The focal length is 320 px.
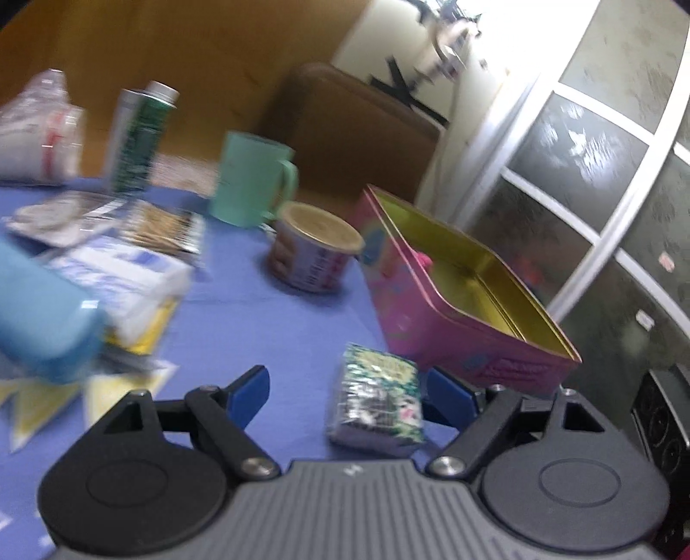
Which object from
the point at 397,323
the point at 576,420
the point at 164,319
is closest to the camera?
the point at 576,420

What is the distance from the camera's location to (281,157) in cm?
31.9

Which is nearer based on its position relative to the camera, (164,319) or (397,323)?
(164,319)

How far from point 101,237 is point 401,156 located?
20.11 inches

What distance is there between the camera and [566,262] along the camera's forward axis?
55.2 centimetres

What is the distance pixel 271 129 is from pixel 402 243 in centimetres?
27.2

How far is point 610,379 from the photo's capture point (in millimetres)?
439

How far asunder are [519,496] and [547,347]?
46.3 cm

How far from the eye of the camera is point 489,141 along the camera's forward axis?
25.12 inches

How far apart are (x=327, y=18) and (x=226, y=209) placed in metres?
0.32

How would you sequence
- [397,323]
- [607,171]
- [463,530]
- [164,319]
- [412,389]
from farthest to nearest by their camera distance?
1. [607,171]
2. [397,323]
3. [412,389]
4. [164,319]
5. [463,530]

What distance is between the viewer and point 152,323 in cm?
15.8

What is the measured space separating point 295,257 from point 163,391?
0.17 metres

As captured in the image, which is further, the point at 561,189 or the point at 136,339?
the point at 561,189

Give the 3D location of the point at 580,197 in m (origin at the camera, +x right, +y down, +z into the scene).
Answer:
(0.474, -0.197, 0.523)

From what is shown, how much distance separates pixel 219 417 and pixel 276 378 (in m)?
0.12

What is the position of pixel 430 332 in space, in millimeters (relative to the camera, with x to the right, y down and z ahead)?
(62, 33, 253)

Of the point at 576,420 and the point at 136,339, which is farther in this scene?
the point at 136,339

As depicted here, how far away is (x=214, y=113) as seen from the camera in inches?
14.33

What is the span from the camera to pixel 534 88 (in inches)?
22.14

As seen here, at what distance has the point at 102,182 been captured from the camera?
238mm

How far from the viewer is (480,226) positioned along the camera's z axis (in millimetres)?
713

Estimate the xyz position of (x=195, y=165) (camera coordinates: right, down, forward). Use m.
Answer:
(-0.225, -0.180, 0.388)
